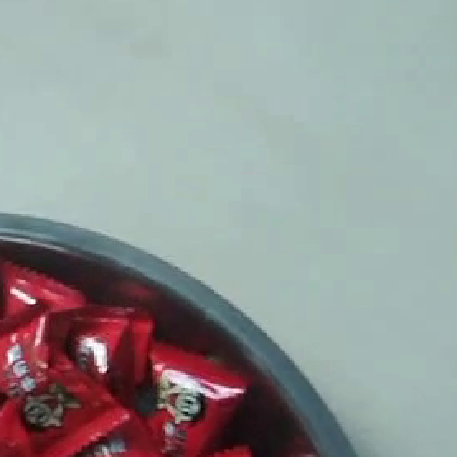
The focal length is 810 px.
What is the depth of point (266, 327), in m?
0.262
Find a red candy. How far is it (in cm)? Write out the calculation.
Position in the image: (200, 393)
Endpoints: (162, 444), (205, 358)
Size in the image = √((205 − 162)² + (444 − 358)²) = 96 px
Actual size ≈ 2.8 cm
Depth = focal length × actual size ÷ size in the image = 810 × 2.8 ÷ 96 = 23.6 cm
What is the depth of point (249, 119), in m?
0.290
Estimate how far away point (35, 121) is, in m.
0.290
